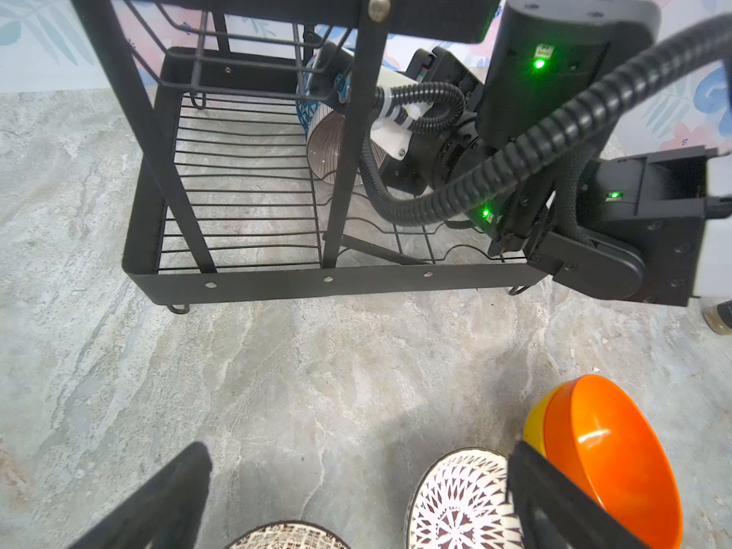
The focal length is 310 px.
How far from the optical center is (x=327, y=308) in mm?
319

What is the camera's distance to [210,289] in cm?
25.3

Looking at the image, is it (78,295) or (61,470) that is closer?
(61,470)

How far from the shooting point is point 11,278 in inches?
10.49

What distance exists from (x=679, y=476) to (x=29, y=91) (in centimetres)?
83.0

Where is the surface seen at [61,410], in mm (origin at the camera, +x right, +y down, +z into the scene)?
(-239, 100, 232)

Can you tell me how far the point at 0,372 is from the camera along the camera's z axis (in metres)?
0.235

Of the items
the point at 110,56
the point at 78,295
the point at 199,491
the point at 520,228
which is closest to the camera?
the point at 199,491

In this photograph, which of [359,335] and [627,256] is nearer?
[627,256]

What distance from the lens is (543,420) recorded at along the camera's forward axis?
0.253 metres

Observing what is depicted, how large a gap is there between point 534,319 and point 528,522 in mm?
327

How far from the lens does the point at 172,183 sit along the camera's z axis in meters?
0.164

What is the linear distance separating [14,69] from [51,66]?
35 mm

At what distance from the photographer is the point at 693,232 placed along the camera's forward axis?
15.7 cm

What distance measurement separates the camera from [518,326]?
36.0cm

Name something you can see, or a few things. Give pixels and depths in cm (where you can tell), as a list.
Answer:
- blue triangle-patterned bowl (305, 117)
- yellow bowl (534, 423): 26.5 cm
- pink striped bowl (331, 152)

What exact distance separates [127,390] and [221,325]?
85 millimetres

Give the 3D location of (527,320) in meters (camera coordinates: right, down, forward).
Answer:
(0.190, 0.051, 0.367)
